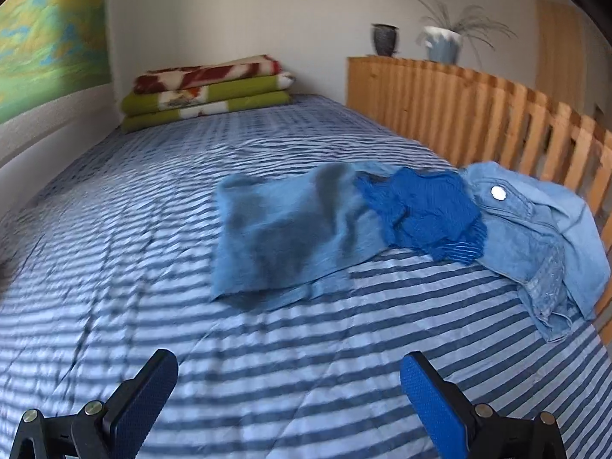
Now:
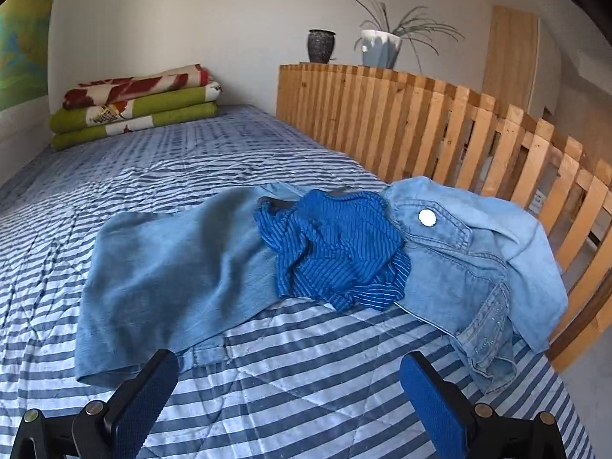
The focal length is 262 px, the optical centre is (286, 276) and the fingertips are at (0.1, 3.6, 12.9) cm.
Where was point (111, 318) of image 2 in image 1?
[254, 246]
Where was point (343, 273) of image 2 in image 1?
[437, 232]
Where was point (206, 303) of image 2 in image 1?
[329, 245]
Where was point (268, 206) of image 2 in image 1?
[367, 178]
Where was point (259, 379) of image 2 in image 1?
[378, 306]
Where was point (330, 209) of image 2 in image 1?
[420, 184]
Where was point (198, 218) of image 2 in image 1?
[312, 181]
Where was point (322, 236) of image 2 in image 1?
[416, 203]
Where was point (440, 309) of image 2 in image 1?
[511, 263]
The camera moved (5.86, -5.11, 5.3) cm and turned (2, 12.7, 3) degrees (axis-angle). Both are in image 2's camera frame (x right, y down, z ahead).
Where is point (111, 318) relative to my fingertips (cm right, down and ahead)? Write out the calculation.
Same point in image 1: (254, 246)
Lens distortion: too large to triangulate
Estimated depth: about 17.9 cm
Right of the camera: about -14.4 cm
Down from the camera: about 3.5 cm
Offset = (right, down, depth) - fingertips = (-14.4, 3.5, 17.9) - (0.1, 3.6, 12.9) = (-14.5, -0.1, 5.0) cm
Would closing now pinch that exact spot? no
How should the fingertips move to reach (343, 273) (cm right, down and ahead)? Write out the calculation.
Same point in image 1: (437, 232)
Lens distortion: too large to triangulate
Estimated depth: about 27.3 cm
Right of the camera = (x - centre x) * depth / focal length = (343 - 286) * 27.3 / 262 = 5.9 cm
Down from the camera = (y - centre y) * depth / focal length = (273 - 276) * 27.3 / 262 = -0.3 cm
Offset = (right, down, depth) - fingertips = (5.9, -0.3, 27.3) - (0.1, 3.6, 12.9) = (5.8, -3.9, 14.4) cm
Would closing now pinch that exact spot? no
